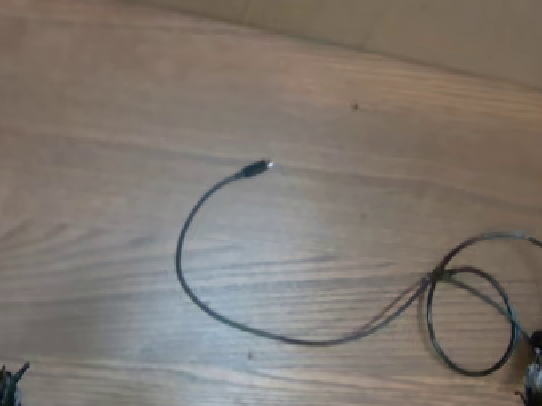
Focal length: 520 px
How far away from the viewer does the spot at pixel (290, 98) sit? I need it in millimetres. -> 592 mm
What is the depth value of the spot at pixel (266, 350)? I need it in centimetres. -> 50 cm
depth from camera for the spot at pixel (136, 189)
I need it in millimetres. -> 517 mm
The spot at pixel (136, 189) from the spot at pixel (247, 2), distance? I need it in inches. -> 9 in
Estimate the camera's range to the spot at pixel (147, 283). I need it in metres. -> 0.49 m
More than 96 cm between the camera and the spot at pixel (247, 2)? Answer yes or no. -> No
